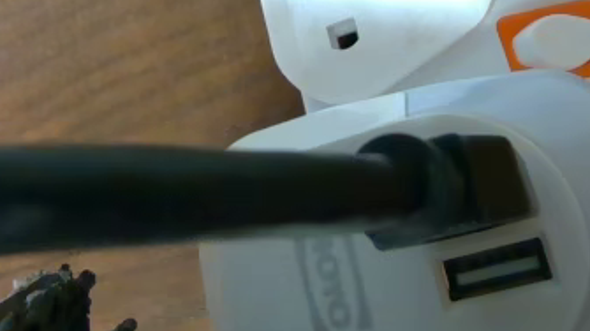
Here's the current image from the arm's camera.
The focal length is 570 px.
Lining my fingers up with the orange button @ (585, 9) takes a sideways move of two inches right.
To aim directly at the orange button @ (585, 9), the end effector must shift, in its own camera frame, up.
